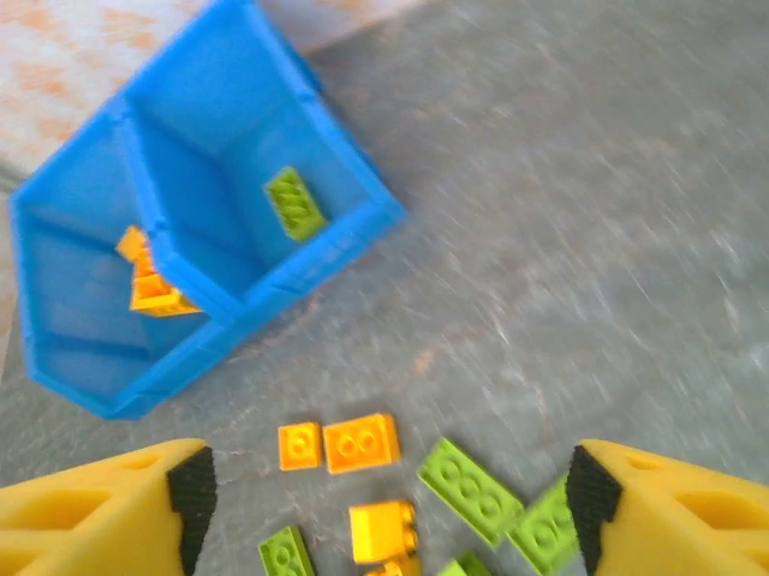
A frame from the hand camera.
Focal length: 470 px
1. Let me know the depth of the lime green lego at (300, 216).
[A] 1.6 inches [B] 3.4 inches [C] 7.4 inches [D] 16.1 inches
[D]
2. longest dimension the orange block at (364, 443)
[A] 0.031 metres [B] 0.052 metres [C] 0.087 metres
[B]
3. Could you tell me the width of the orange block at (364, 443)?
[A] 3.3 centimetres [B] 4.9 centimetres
[A]
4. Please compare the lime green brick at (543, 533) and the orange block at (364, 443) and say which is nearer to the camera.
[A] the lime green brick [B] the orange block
[A]
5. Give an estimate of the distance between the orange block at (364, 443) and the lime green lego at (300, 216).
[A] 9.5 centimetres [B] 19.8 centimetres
[B]
